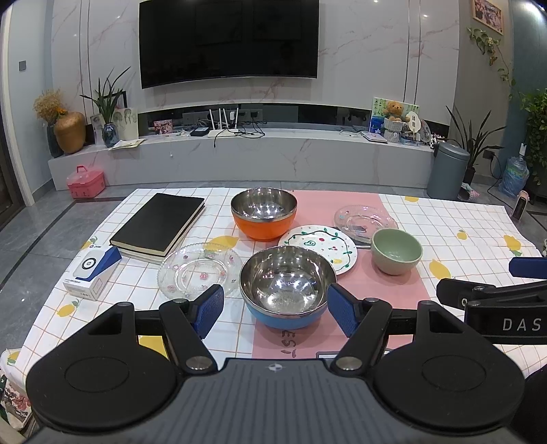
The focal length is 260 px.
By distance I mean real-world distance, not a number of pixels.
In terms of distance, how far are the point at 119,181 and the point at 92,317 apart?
5.449ft

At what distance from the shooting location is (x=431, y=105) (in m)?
1.52

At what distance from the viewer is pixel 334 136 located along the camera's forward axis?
5.205ft

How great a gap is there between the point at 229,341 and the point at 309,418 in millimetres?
304

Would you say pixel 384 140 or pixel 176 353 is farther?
pixel 384 140

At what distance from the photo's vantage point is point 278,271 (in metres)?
0.36

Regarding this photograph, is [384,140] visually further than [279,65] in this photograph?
Yes

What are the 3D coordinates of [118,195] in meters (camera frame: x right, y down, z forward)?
(-1.107, -0.234, 1.561)

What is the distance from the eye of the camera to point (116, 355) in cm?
5.5

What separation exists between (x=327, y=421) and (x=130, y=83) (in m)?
2.11

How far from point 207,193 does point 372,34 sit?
1.61 meters

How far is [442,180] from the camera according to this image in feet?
4.67

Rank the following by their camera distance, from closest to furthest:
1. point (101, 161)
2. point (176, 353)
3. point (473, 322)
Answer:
point (176, 353), point (473, 322), point (101, 161)

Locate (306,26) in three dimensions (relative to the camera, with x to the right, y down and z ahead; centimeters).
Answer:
(20.0, -125.1, 120.6)

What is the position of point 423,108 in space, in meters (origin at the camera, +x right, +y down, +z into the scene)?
(1.137, -0.910, 1.544)

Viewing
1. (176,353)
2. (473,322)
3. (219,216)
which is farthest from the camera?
(219,216)

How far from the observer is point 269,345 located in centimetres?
31.2

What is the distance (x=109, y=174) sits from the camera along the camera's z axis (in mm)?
1617

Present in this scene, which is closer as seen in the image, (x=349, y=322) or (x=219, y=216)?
(x=349, y=322)

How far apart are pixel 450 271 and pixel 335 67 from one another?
1.56 meters

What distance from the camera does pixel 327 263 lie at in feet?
1.11

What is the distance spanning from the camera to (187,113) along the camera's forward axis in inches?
64.77

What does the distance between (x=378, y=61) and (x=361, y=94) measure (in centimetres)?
28.8
